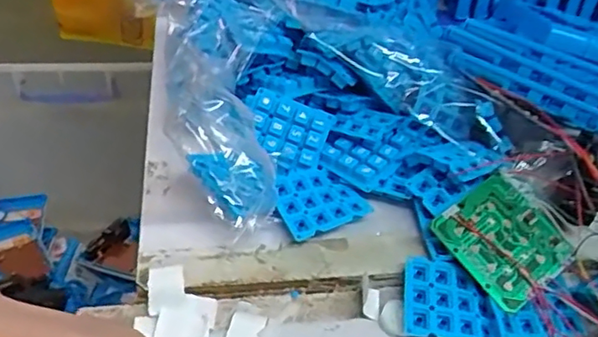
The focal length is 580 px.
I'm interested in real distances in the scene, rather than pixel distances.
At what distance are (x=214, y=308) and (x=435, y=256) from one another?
0.141 m

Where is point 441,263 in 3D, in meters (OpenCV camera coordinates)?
(0.089, 0.059, 0.365)

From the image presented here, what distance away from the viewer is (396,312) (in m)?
0.352

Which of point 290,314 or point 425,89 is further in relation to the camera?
point 425,89

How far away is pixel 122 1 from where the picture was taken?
5.111 feet

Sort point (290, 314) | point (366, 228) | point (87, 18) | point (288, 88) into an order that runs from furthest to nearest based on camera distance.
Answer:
point (87, 18), point (288, 88), point (366, 228), point (290, 314)

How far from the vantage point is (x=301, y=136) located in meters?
0.414

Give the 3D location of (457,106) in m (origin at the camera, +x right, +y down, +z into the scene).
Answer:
(0.110, -0.043, 0.406)

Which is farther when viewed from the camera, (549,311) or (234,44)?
(234,44)

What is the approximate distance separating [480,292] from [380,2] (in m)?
0.236

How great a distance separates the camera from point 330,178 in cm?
40.8

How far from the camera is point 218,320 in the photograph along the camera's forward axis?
0.348 metres

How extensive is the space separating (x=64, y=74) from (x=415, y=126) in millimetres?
766

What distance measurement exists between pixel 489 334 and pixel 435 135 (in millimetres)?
146

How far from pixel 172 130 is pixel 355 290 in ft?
0.572

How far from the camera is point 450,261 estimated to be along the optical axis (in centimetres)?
36.4

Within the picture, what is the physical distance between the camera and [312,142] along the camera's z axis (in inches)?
16.28

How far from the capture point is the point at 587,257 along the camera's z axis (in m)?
0.385

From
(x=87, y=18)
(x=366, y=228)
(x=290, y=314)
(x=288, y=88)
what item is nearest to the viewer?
(x=290, y=314)

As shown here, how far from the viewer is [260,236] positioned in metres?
0.375

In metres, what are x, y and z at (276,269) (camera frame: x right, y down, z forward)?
(-0.014, 0.063, 0.362)

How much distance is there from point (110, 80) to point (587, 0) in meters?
0.766
